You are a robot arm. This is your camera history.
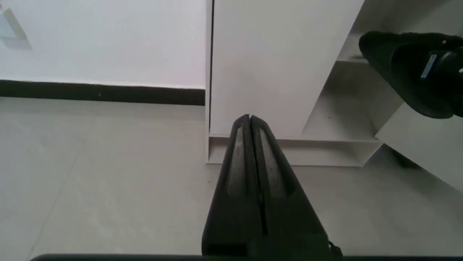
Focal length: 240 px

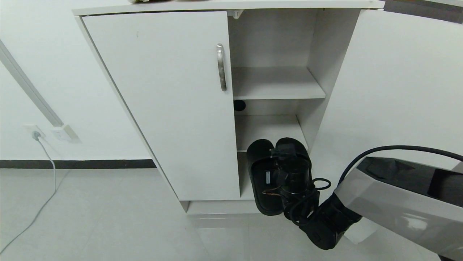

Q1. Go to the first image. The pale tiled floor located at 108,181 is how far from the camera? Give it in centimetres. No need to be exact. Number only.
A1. 66

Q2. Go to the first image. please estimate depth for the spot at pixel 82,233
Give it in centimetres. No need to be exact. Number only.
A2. 57

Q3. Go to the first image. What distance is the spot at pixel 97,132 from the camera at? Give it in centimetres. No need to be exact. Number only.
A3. 76

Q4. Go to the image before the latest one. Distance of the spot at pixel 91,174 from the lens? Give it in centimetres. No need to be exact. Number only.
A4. 67

